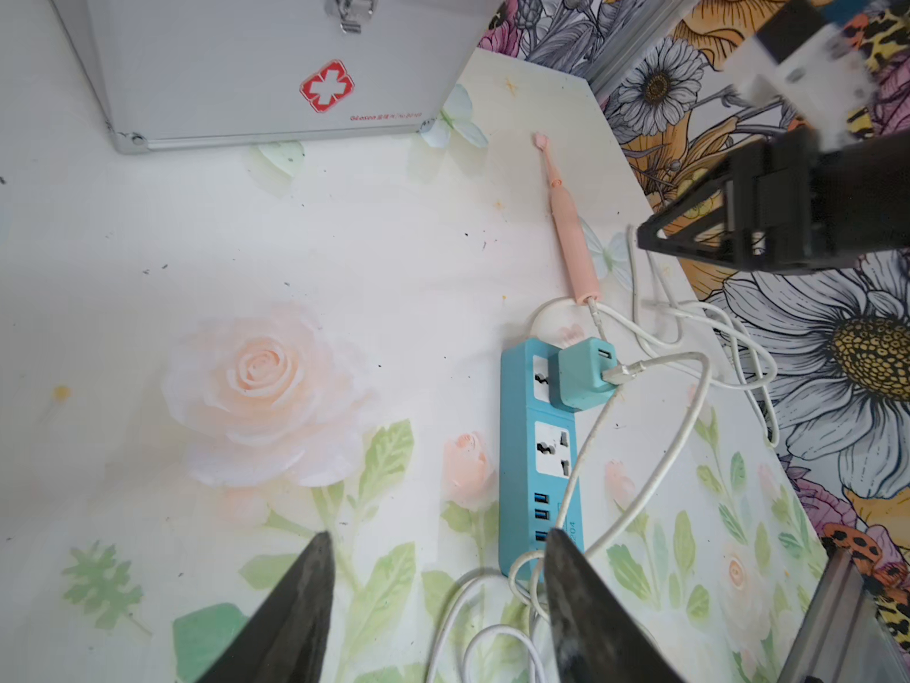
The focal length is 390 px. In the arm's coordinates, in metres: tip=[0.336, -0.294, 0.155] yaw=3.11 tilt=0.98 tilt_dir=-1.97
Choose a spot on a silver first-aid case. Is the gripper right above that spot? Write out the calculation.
Silver first-aid case: at (261, 73)
Where the gripper would land: (314, 535)
Gap right in the image ≈ -0.075 m
Gap up in the image ≈ 0.240 m
Image right, in the arm's axes = (cos(yaw), sin(yaw)) = (cos(3.11), sin(3.11)) = (-1.000, 0.032)
Image up, in the arm's axes = (-sin(yaw), cos(yaw)) = (-0.032, -1.000)
Move = gap right * image right + gap up * image up = -0.075 * (-1.000, 0.032) + 0.240 * (-0.032, -1.000) = (0.067, -0.242) m
New position = tip + move = (0.336, -0.294) + (0.067, -0.242) = (0.403, -0.536) m
Length of the move = sqrt(0.067^2 + (-0.242)^2) = 0.251 m
Lined up (within 0.02 m)? 0.251 >= 0.02, so no
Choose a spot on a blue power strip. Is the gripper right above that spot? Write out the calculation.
Blue power strip: at (537, 456)
Where the gripper would land: (314, 535)
Gap right in the image ≈ 0.144 m
Gap up in the image ≈ 0.046 m
Image right, in the arm's axes = (cos(yaw), sin(yaw)) = (cos(3.11), sin(3.11)) = (-1.000, 0.032)
Image up, in the arm's axes = (-sin(yaw), cos(yaw)) = (-0.032, -1.000)
Move = gap right * image right + gap up * image up = 0.144 * (-1.000, 0.032) + 0.046 * (-0.032, -1.000) = (-0.145, -0.041) m
New position = tip + move = (0.336, -0.294) + (-0.145, -0.041) = (0.191, -0.335) m
Length of the move = sqrt((-0.145)^2 + (-0.041)^2) = 0.151 m
Lined up (within 0.02 m)? 0.151 >= 0.02, so no
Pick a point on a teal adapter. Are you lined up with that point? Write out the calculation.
Teal adapter: at (584, 371)
Where the gripper would land: (314, 535)
Gap right in the image ≈ 0.163 m
Gap up in the image ≈ 0.097 m
Image right, in the arm's axes = (cos(yaw), sin(yaw)) = (cos(3.11), sin(3.11)) = (-1.000, 0.032)
Image up, in the arm's axes = (-sin(yaw), cos(yaw)) = (-0.032, -1.000)
Move = gap right * image right + gap up * image up = 0.163 * (-1.000, 0.032) + 0.097 * (-0.032, -1.000) = (-0.166, -0.092) m
New position = tip + move = (0.336, -0.294) + (-0.166, -0.092) = (0.170, -0.386) m
Length of the move = sqrt((-0.166)^2 + (-0.092)^2) = 0.190 m
Lined up (within 0.02 m)? 0.190 >= 0.02, so no
